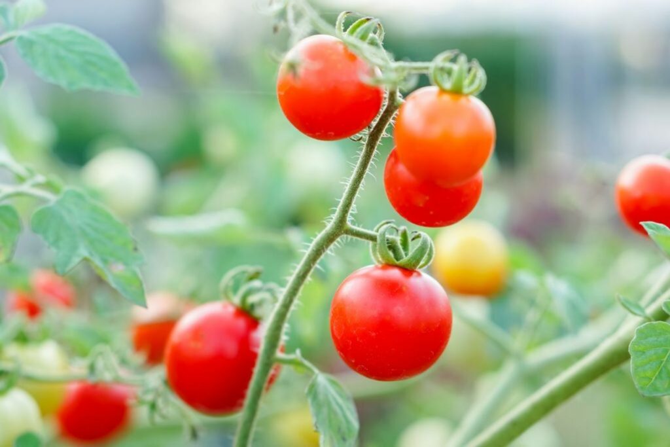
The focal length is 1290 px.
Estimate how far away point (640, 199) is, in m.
0.322
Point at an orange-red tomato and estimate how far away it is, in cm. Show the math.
Pixel: (326, 88)
Edge pixels: (291, 48), (362, 129)
Apparent size = √((362 - 291)² + (129 - 48)²) = 108 px
True size ≈ 2.2 cm
Depth = focal length · true size / apparent size = 1290 · 2.2 / 108 = 26.3 cm
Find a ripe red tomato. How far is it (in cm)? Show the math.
Pixel: (390, 322)
Edge pixels: (330, 317), (451, 326)
Apparent size = √((451 - 330)² + (326 - 317)²) = 121 px
True size ≈ 2.7 cm
Depth = focal length · true size / apparent size = 1290 · 2.7 / 121 = 28.8 cm
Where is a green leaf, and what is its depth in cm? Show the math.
Pixel: (74, 59)
Edge pixels: (17, 36), (137, 86)
Apparent size = √((137 - 17)² + (86 - 36)²) = 130 px
True size ≈ 3.1 cm
Depth = focal length · true size / apparent size = 1290 · 3.1 / 130 = 30.8 cm
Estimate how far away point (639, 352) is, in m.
0.284
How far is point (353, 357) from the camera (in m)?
0.289
